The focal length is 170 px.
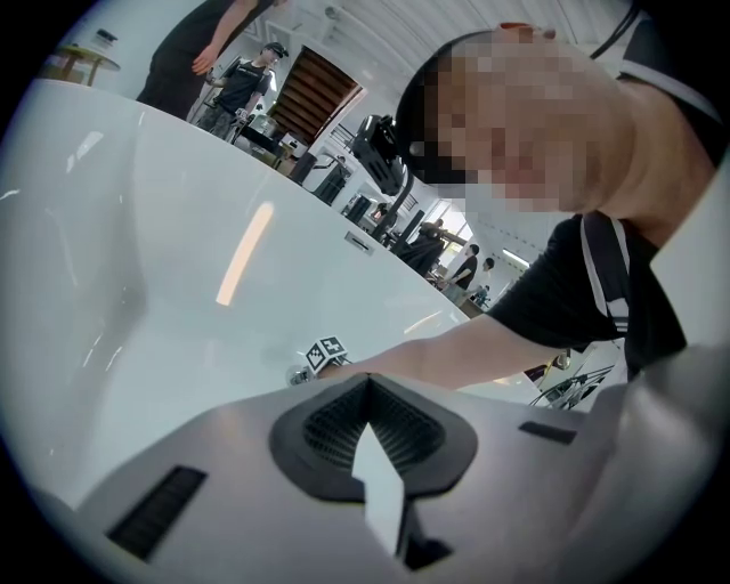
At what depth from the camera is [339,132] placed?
2.902 meters

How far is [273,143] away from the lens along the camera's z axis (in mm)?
1718

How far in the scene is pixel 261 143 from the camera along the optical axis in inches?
66.67

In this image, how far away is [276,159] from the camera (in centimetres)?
212.3
